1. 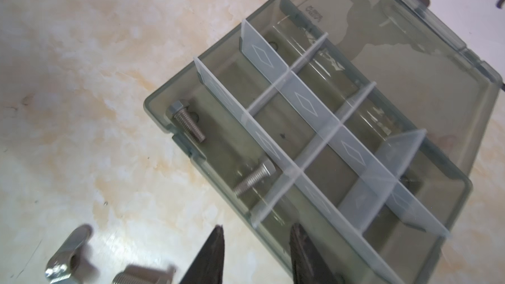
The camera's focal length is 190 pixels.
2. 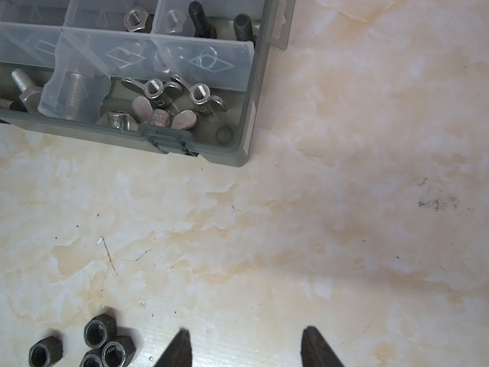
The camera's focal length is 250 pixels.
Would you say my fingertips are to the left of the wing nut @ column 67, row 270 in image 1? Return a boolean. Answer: false
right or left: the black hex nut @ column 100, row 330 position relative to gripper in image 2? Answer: left
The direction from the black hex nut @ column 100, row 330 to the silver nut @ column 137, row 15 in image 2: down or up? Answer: up
